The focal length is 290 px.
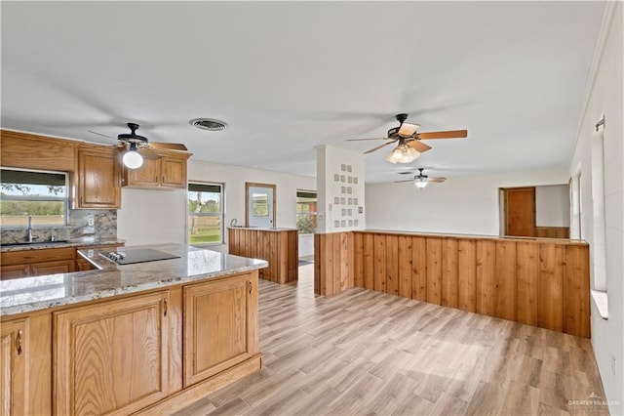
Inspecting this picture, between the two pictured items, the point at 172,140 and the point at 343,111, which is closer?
the point at 343,111

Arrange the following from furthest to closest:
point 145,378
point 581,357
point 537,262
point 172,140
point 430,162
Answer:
point 430,162 → point 172,140 → point 537,262 → point 581,357 → point 145,378

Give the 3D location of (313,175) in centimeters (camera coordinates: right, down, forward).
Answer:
(4, -88, 791)

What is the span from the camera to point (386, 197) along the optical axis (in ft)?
32.5

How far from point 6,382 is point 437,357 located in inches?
111

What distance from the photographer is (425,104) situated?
2.76 meters

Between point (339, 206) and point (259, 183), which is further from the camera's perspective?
point (259, 183)

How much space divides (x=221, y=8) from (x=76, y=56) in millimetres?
1161

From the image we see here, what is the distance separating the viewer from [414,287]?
13.8 ft

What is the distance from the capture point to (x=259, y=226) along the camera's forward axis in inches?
273

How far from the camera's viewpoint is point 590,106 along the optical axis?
2.53 meters

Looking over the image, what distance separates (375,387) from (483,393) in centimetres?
74

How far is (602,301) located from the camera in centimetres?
225

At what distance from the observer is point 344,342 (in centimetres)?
288

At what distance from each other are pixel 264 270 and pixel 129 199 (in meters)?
2.61

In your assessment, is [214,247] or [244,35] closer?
[244,35]

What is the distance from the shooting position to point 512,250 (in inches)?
135

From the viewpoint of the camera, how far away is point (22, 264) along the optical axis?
11.1 feet

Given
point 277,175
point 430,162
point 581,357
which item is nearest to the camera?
point 581,357

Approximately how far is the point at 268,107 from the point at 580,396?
3.33 metres

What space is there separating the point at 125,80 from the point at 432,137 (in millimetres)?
2722

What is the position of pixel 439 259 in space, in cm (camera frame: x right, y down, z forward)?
(173, 70, 398)

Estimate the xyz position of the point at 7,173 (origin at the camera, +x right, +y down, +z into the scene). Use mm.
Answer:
(-3889, -442, 3732)
